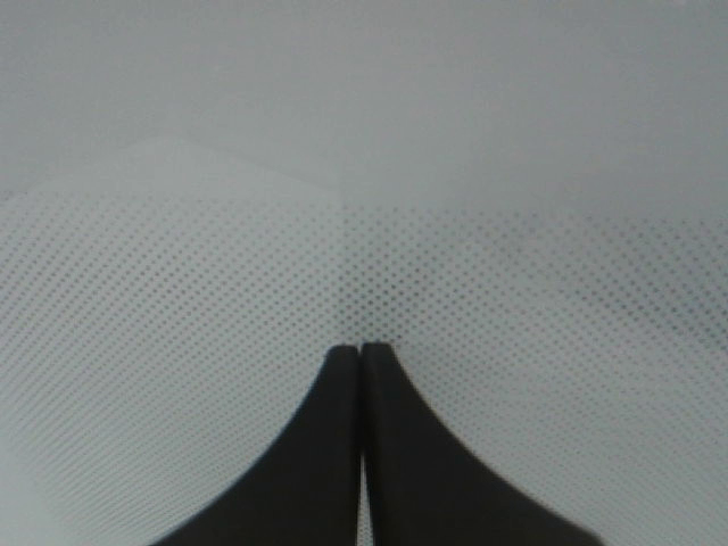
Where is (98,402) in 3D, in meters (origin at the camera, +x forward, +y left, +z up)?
(0.146, 0.068, -0.040)

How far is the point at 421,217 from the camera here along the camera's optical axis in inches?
4.95

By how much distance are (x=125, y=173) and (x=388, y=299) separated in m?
0.067

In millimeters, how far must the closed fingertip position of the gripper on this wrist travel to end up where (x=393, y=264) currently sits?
30

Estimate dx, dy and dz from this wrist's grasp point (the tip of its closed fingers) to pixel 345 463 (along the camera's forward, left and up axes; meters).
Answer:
(-0.044, 0.002, 0.003)

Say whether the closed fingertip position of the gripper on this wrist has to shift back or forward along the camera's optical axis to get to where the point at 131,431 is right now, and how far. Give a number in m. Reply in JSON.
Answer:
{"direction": "forward", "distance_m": 0.027}

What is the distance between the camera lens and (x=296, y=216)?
129mm

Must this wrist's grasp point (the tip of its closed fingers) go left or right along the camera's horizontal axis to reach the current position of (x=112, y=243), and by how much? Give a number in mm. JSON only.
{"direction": "left", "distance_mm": 59}

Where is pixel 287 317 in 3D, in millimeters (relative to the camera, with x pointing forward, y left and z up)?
(136, 18, -17)

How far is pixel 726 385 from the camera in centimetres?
12.6

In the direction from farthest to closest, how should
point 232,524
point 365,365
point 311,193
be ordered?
1. point 311,193
2. point 365,365
3. point 232,524

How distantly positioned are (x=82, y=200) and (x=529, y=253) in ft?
0.340

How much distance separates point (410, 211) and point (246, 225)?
3.8 cm

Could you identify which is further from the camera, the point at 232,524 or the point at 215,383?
the point at 215,383

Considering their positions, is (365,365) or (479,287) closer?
(365,365)

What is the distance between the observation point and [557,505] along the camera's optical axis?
0.140 m

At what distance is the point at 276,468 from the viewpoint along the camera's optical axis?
0.246 feet

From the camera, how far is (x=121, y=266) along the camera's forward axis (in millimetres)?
135

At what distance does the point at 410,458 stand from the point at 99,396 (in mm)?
102

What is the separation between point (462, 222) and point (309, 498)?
0.242 feet

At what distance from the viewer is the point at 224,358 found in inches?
5.48

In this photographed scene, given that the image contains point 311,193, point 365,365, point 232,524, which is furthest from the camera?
point 311,193

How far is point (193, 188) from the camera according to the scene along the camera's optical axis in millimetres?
130

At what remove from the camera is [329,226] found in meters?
0.129

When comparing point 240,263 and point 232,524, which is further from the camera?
point 240,263

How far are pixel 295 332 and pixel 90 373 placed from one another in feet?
0.178

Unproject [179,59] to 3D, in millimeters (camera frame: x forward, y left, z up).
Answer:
(119, 38, 40)
